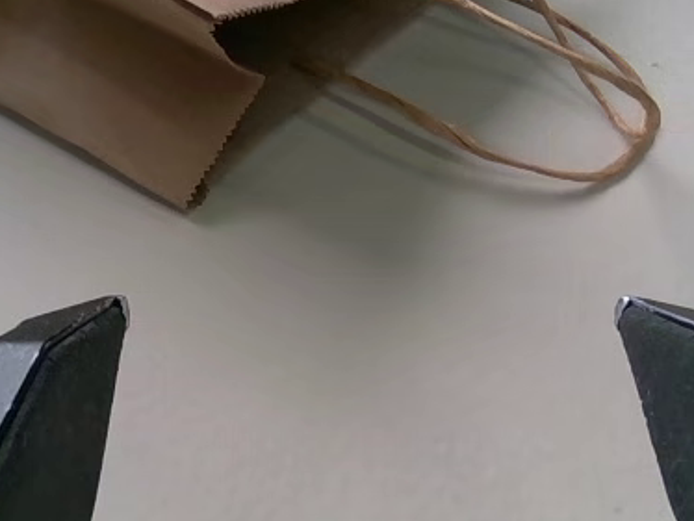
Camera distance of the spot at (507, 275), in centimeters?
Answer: around 18.9cm
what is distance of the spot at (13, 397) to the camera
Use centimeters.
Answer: around 6.8cm
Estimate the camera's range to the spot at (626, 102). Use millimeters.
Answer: around 243mm
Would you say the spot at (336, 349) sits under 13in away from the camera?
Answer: yes
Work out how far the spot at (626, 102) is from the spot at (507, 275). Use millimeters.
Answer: around 92mm
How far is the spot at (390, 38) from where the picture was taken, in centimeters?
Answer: around 25.4cm
